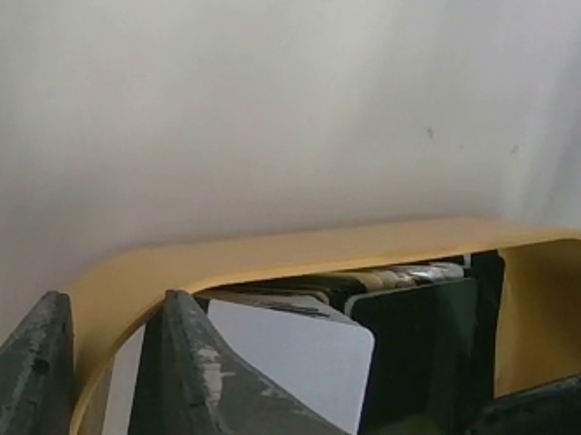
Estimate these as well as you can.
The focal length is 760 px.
Input: What is the distance between the camera and point (532, 88), in cm? Answer in JSON.
Output: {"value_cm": 28.4}
Input: What is the distance between the camera and point (93, 264), in cm? Answer in JSON.
Output: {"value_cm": 18.3}
Input: What is the distance between the camera and point (51, 262), in cm? Answer in JSON.
Output: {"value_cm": 17.6}
Input: What is the distance between the camera and point (168, 89), in cm? Answer in JSON.
Output: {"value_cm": 19.1}
Input: What is the distance between the camera and point (336, 289), in cm? Answer in JSON.
Output: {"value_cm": 18.6}
